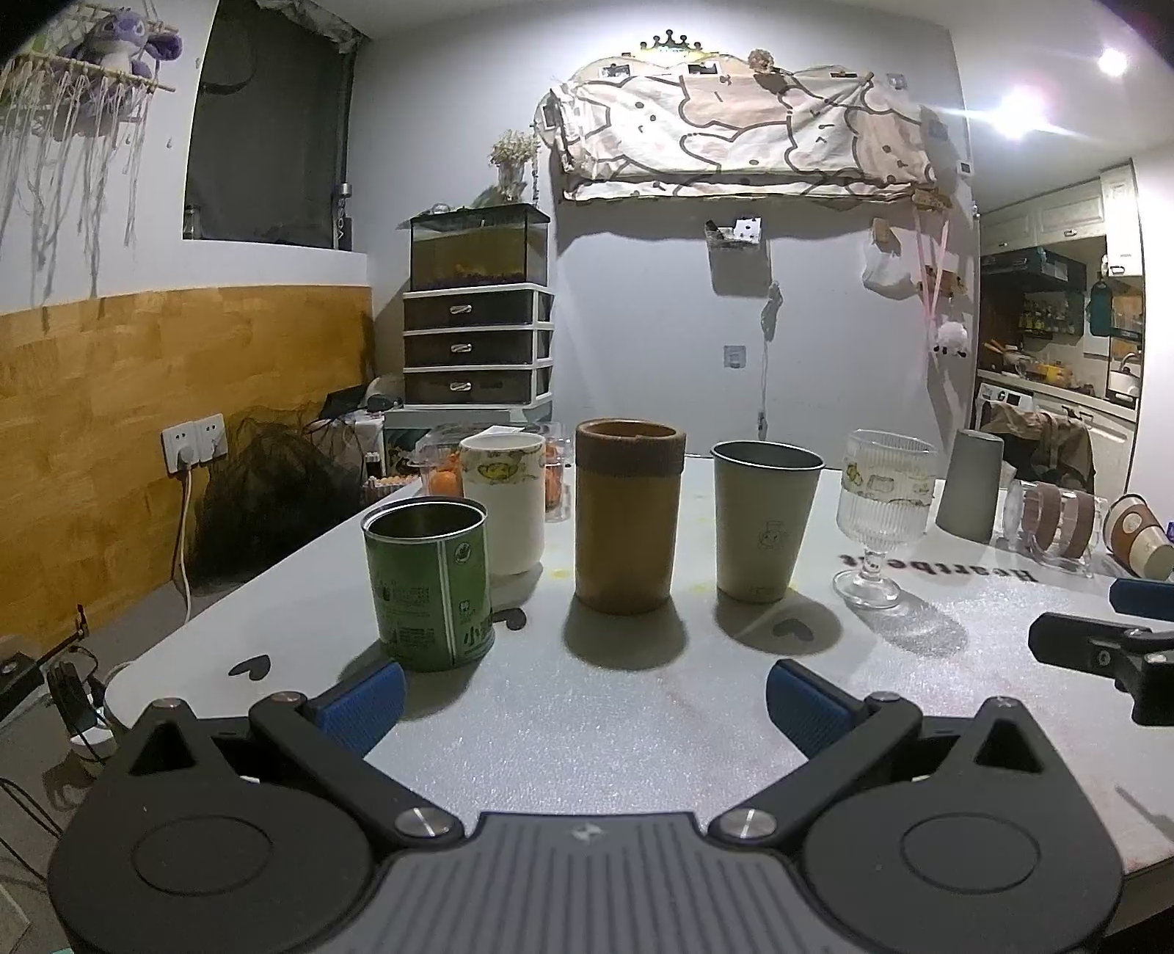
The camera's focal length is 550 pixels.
<question>For the longest reach from an image edge to the grey cup at (764, 485), should the arm enter from the right or left edge?</question>
<answer>left</answer>
<question>In a left-right flipped copy of this picture, which side would the grey cup at (764, 485) be on relative to the white cup at (503, 468), right or left?</question>
<answer>left</answer>
